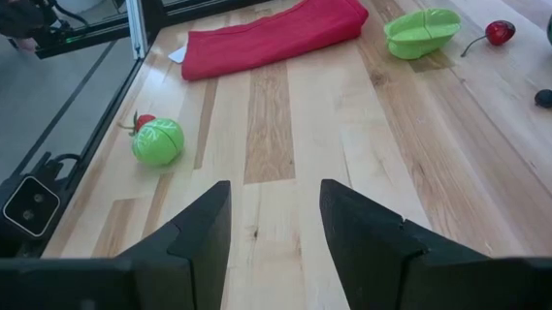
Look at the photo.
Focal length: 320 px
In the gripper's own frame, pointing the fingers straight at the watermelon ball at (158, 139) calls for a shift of 3.7 inches left and 2.0 inches down.
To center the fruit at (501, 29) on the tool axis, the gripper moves 9.5 inches right and 1.9 inches up.
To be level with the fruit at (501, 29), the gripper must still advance 9.2 inches.
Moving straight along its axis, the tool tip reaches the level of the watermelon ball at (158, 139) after 7.2 inches.
